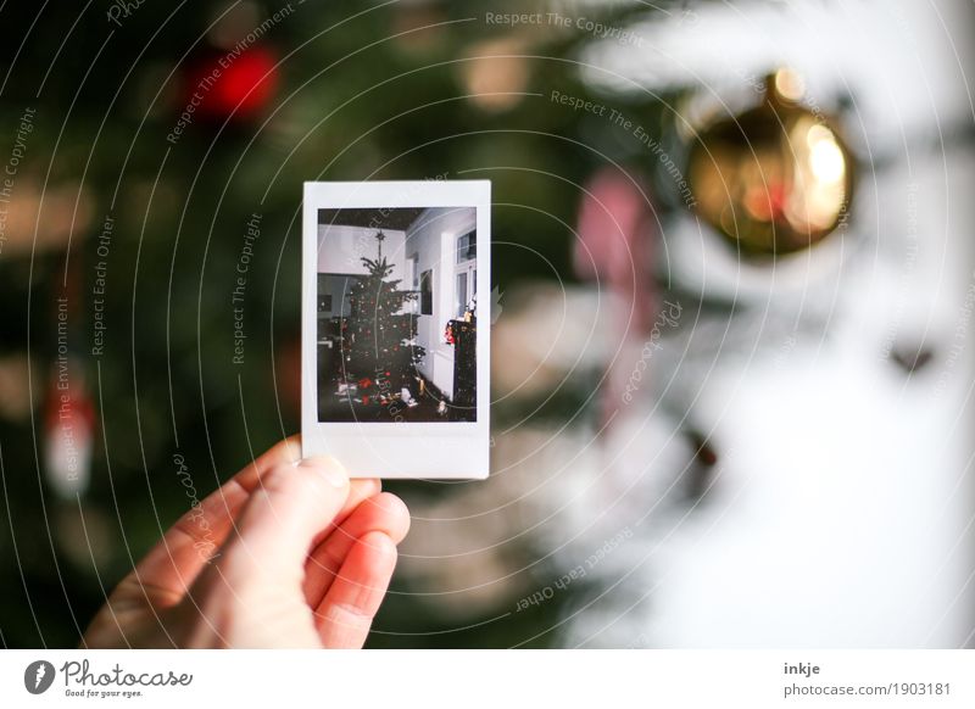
How far away does the gold christmas bauble sit from the point where this was shot? [mm]
446 mm
How far away does the polaroid photo at (396, 327) sit from the point where this was shot? [mm]
444 mm
Say the depth of the spot at pixel (257, 280). [mm]
445 mm
Quick one: depth of the spot at pixel (44, 266)? [mm]
455 mm
Let me check the distance from the spot at pixel (56, 472) to the polaroid photo at (396, 327). [mm]
117 mm
